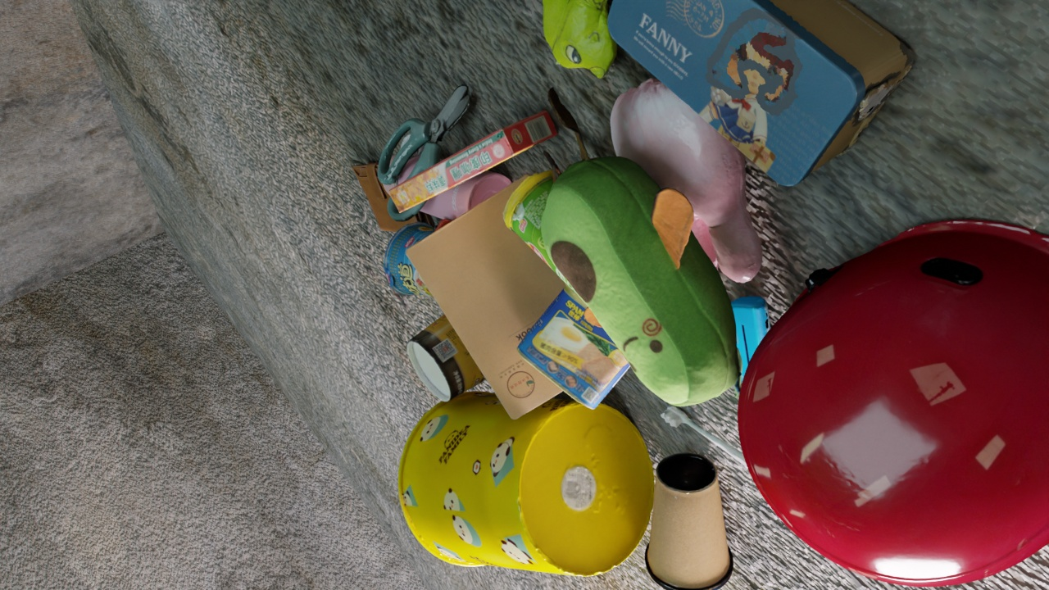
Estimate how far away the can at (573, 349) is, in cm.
72.9
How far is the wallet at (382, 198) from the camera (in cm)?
102.4
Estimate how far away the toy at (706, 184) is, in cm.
55.1
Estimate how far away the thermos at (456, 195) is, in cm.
85.0
